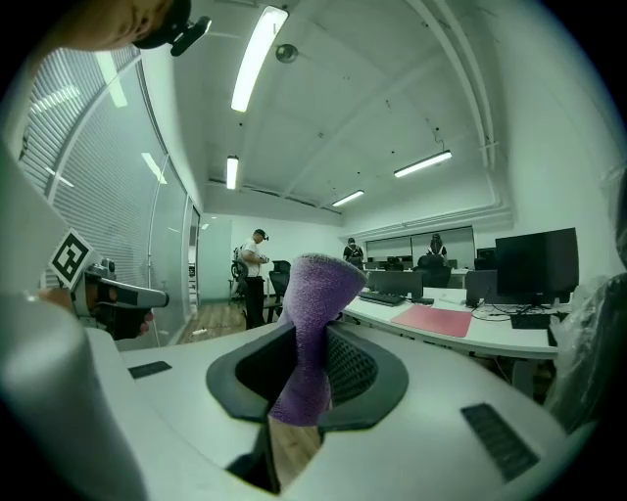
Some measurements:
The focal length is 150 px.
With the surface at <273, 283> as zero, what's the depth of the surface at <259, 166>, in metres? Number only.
1.40

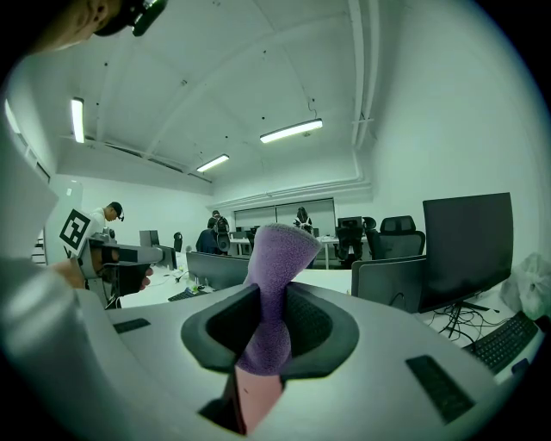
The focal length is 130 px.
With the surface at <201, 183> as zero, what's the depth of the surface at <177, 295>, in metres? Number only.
-4.03

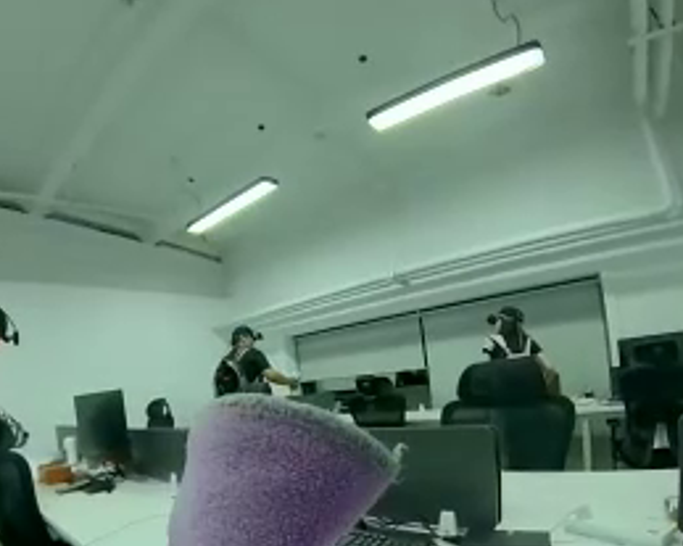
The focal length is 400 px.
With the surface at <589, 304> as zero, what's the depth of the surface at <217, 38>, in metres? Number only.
-0.89

